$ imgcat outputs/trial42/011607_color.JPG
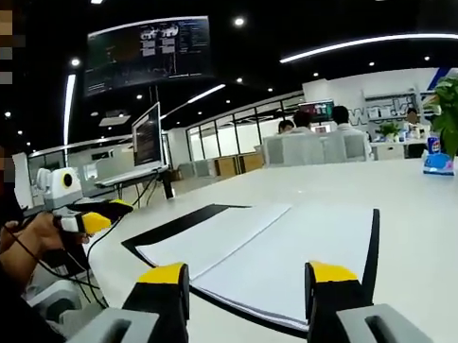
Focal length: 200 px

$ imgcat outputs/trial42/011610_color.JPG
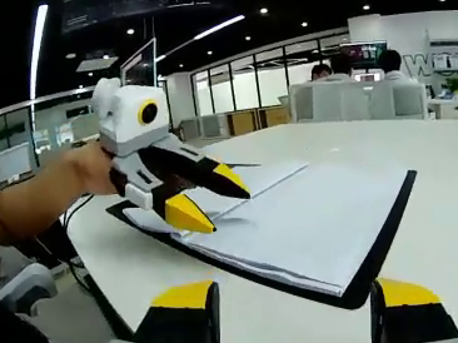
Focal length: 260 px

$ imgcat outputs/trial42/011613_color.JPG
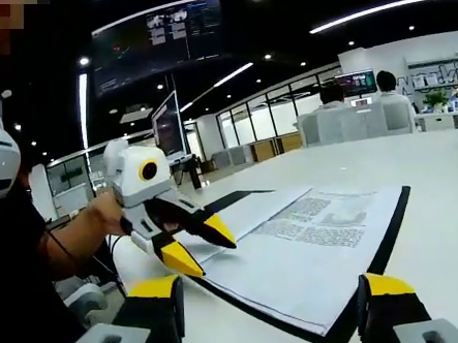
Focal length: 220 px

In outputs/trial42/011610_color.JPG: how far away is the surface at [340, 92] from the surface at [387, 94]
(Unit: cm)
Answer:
It comes to 26.2 centimetres.
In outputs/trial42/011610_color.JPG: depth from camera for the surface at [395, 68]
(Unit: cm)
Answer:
I'd estimate 176.9 centimetres.
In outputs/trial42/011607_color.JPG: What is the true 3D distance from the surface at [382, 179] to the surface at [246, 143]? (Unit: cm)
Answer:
About 496.5 centimetres, straight-line.
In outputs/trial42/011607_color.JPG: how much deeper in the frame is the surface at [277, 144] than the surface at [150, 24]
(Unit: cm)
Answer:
Approximately 119.3 centimetres.
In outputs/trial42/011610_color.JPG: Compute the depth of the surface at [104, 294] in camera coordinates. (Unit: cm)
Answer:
Roughly 22.1 centimetres.
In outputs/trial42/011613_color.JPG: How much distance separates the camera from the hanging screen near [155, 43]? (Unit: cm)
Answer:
The depth is 78.0 centimetres.
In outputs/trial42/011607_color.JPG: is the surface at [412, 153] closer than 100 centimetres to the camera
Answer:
No.
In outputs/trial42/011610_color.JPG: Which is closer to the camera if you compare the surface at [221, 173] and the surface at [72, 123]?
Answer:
The nearer one is the surface at [221, 173].
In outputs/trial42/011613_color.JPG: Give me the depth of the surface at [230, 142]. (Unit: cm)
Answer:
583.8 centimetres.
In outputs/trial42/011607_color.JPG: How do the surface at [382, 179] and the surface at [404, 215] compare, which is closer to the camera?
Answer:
The surface at [404, 215] sits closer.
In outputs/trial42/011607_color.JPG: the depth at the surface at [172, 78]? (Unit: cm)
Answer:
Depth: 78.5 centimetres.
